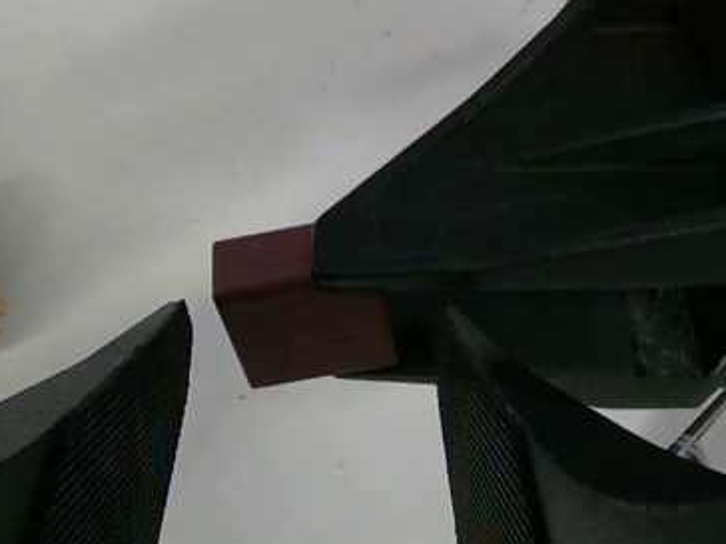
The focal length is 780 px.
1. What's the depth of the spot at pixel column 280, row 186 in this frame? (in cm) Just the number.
41.4
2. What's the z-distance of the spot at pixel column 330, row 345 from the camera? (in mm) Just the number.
148
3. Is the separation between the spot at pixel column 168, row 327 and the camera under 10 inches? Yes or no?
Yes
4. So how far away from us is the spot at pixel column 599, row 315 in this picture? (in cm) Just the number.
16.6
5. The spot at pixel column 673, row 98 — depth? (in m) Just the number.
0.140
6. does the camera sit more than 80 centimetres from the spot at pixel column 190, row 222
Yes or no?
No
